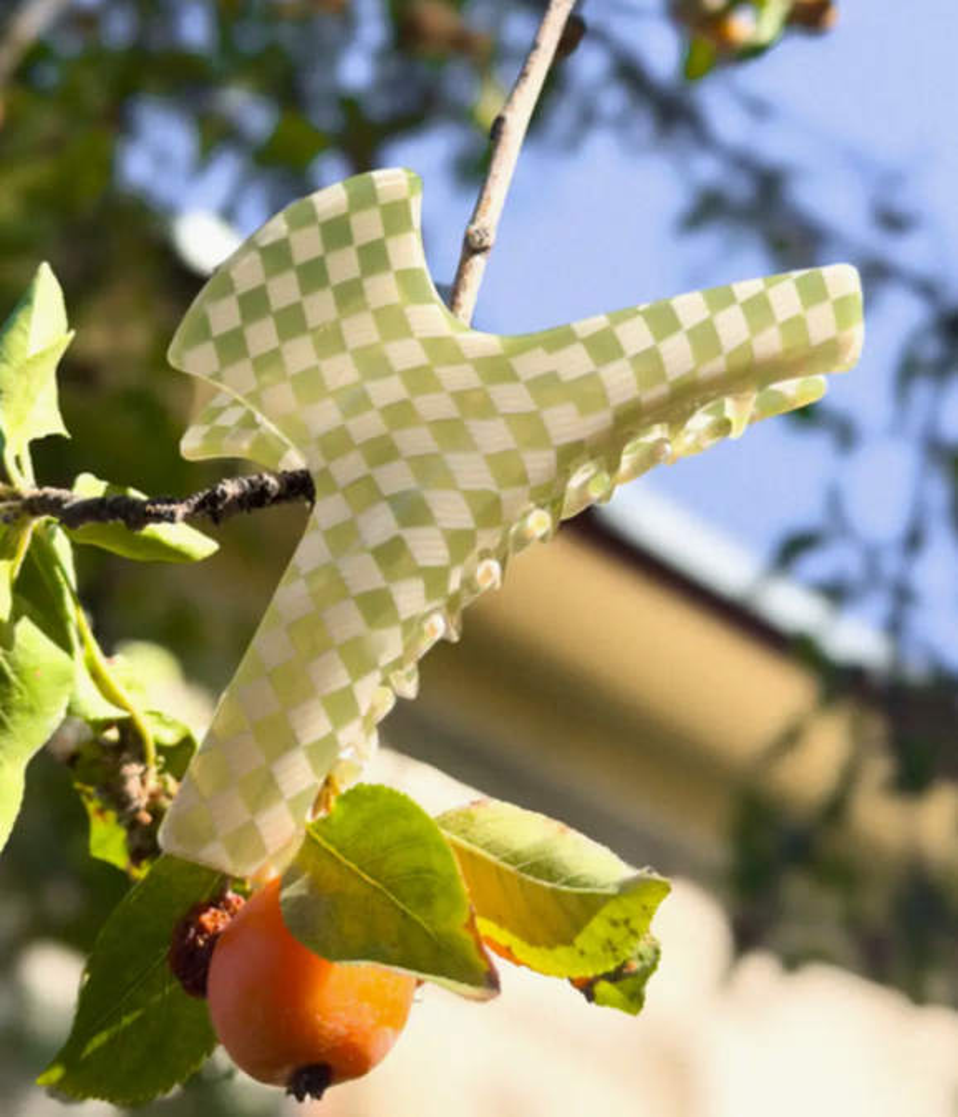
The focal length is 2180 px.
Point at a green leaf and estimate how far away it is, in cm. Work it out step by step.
Pixel: (136, 1000)
Edge pixels: (110, 1099), (176, 860)
Size in the image = sqrt((176 - 110)^2 + (1099 - 860)^2) = 248 px
Real size ≈ 3.1 cm
Depth = focal length * real size / size in the image = 2180 * 3.1 / 248 = 27.2 cm
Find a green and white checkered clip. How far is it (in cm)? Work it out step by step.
Pixel: (430, 464)
Edge pixels: (161, 832), (842, 265)
Size in the image = sqrt((842 - 161)^2 + (832 - 265)^2) = 886 px
Real size ≈ 9.8 cm
Depth = focal length * real size / size in the image = 2180 * 9.8 / 886 = 24.1 cm
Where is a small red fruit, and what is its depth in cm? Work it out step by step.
Pixel: (299, 1005)
Edge pixels: (214, 950), (383, 1058)
Size in the image = sqrt((383 - 214)^2 + (1058 - 950)^2) = 201 px
Real size ≈ 2.3 cm
Depth = focal length * real size / size in the image = 2180 * 2.3 / 201 = 24.9 cm
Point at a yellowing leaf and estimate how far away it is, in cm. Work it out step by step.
Pixel: (551, 890)
Edge pixels: (436, 819), (637, 945)
Size in the image = sqrt((637 - 436)^2 + (945 - 819)^2) = 237 px
Real size ≈ 2.7 cm
Depth = focal length * real size / size in the image = 2180 * 2.7 / 237 = 24.8 cm
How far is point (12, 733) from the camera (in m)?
0.270
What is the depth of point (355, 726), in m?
0.237
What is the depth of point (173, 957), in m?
0.270
